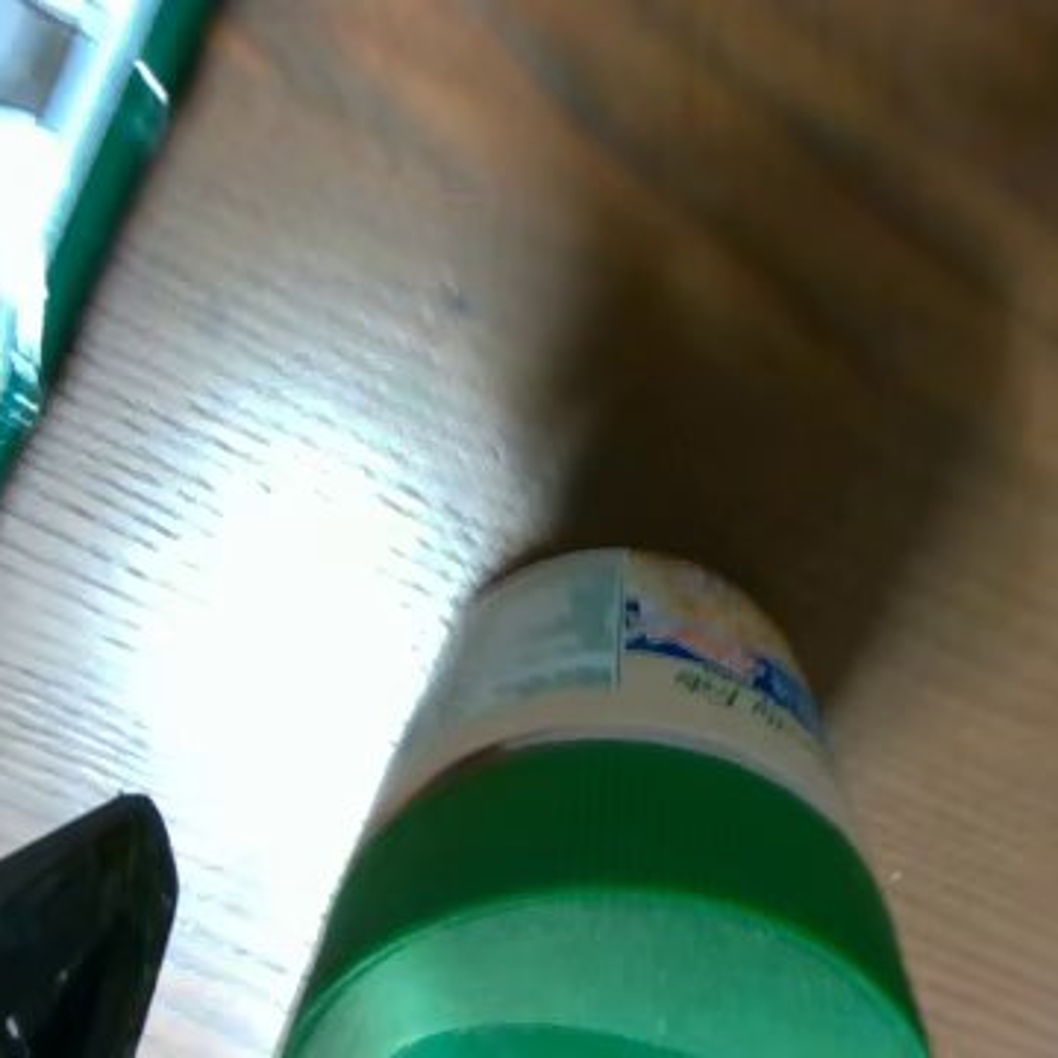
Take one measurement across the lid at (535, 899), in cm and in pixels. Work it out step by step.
Real size ≈ 5.4 cm
Endpoints: (339, 899), (880, 899)
Size in pixels = 880 − 339 = 541 px
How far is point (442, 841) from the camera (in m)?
0.091
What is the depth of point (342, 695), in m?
0.168
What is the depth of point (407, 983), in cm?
8.3
